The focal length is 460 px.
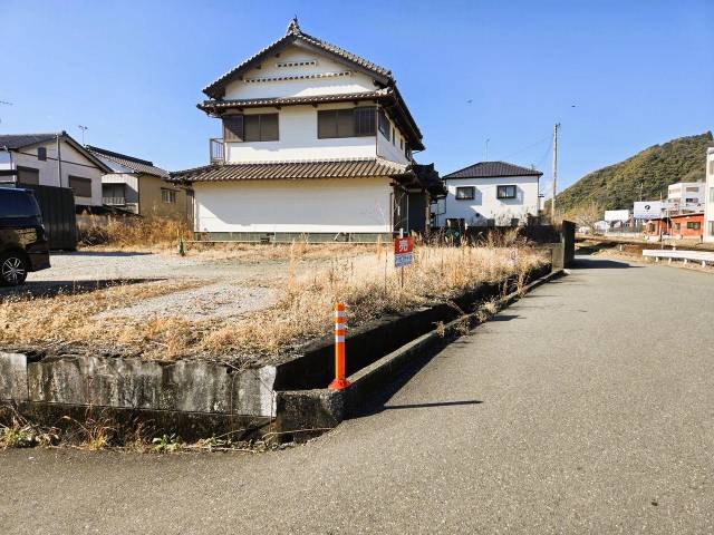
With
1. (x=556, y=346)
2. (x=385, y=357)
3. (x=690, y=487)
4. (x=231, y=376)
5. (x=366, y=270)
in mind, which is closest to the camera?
(x=690, y=487)

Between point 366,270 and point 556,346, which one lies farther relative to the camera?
point 366,270

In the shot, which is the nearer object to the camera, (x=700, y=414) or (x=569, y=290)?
(x=700, y=414)

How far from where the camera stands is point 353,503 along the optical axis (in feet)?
8.52

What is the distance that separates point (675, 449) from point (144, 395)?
12.9 feet

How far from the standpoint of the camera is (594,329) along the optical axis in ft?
22.7

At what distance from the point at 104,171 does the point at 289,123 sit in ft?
61.2

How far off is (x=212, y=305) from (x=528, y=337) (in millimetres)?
4398

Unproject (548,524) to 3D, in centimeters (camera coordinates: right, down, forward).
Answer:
(98, 132, 234)

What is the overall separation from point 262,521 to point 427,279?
5986mm

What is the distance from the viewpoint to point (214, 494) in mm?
2828

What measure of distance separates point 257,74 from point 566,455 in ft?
61.5

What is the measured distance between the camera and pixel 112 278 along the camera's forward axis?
9.25 meters

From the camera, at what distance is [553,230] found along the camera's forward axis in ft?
71.4

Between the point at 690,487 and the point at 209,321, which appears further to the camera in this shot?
the point at 209,321

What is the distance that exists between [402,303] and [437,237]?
9.40 metres

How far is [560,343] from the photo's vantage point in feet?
19.8

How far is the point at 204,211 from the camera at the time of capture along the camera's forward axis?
18500 millimetres

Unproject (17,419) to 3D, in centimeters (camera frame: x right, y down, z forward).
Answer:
(-300, 134, 404)

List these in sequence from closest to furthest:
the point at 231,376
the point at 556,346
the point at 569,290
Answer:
the point at 231,376 → the point at 556,346 → the point at 569,290

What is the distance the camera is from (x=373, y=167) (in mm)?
16500

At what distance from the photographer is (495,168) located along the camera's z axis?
35906mm

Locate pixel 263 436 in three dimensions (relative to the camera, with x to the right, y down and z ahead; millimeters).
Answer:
(-729, 1322, 3574)
